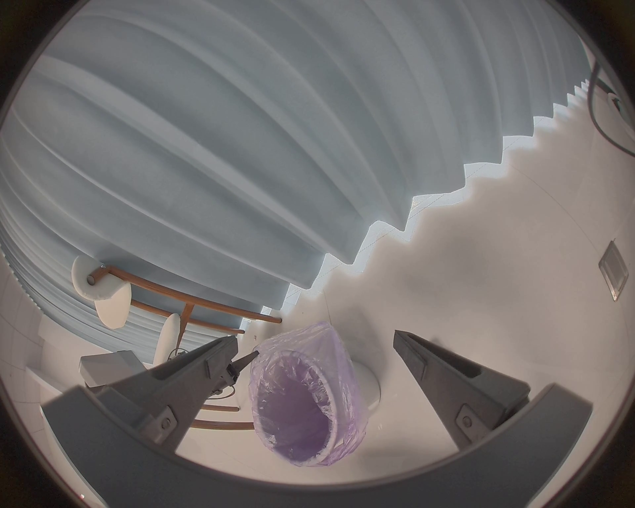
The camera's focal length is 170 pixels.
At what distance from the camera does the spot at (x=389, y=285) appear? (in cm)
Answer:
Roughly 48.6 centimetres.
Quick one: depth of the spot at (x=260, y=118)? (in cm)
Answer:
Roughly 28.3 centimetres.
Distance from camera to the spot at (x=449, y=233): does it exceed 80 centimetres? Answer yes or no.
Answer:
No.
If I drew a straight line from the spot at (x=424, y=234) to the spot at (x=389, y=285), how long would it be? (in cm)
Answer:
Roughly 19.1 centimetres.
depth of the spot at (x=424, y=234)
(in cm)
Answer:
Roughly 47.1 centimetres.
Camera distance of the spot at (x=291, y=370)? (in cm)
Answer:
Roughly 30.8 centimetres.
